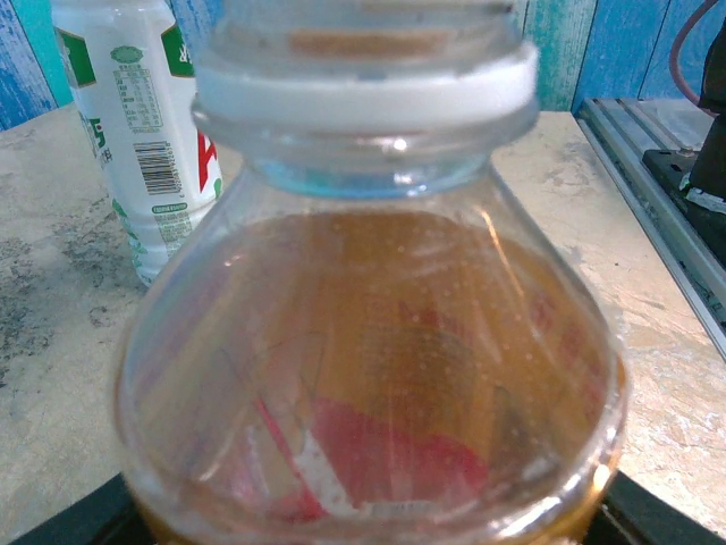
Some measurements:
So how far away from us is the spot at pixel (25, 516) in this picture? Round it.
17cm
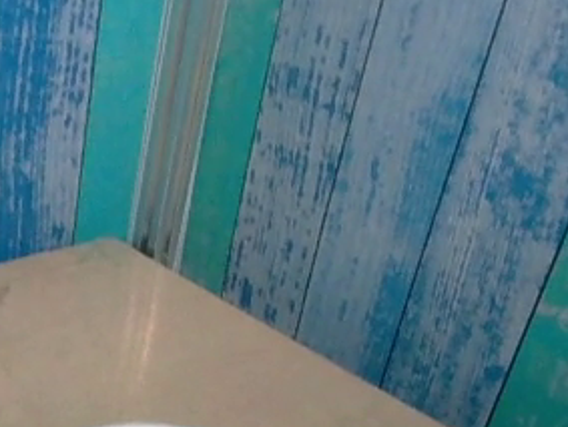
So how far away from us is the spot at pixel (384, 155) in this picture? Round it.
57cm
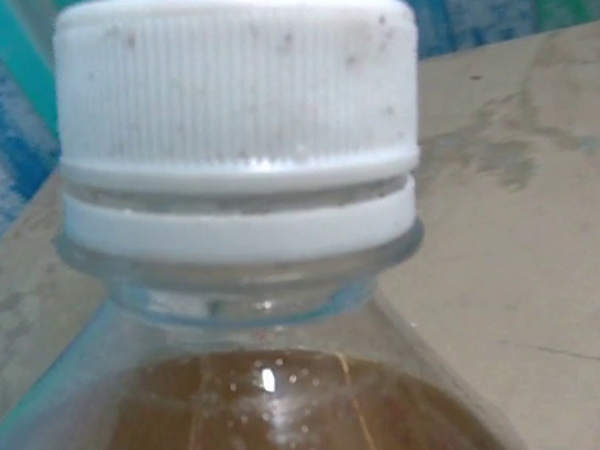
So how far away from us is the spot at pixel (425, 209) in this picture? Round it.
43cm
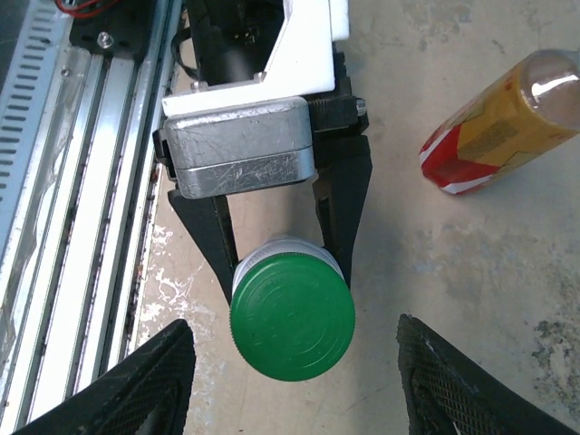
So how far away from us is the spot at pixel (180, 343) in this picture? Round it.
8cm
